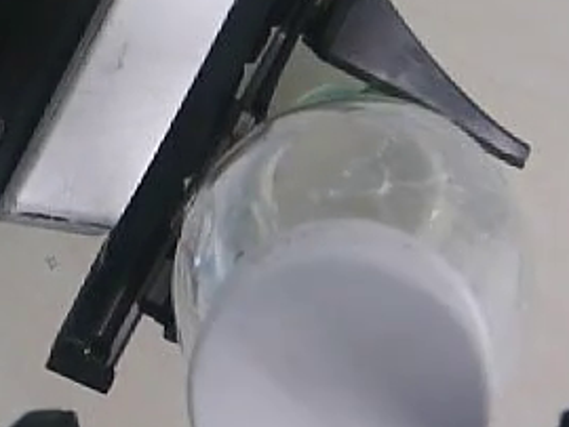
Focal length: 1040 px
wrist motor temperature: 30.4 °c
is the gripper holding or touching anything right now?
it doesn't look like it's holding anything, as only small dark tips show at the bottom corners.

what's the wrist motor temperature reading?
the wrist motor is reading 30.4 °c.

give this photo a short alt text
clear jar with white lid, from above

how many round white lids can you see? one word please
one

Which of the point at (43, 249) and the bottle cap located at (344, 390) is the camera farther from?
point at (43, 249)

camera to the point at (245, 379) distance pls
Measure in metres. A rough figure will do. Digits only.
0.14

